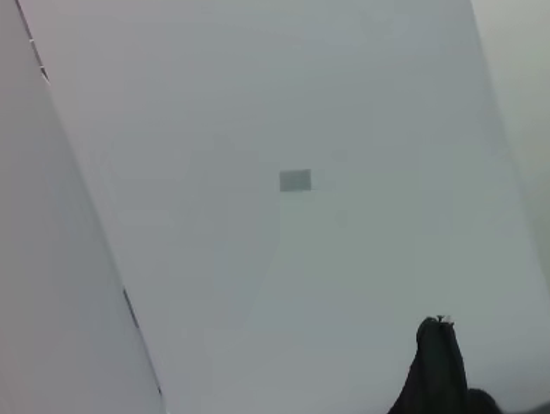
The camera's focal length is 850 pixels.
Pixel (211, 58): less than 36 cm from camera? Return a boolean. false
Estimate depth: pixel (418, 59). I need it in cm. 77.8 cm
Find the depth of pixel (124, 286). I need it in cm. 86.5 cm
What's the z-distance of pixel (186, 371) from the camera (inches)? 34.3 in
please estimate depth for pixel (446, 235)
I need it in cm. 80.4 cm
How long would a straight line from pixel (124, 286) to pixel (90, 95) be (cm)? 19.2 cm
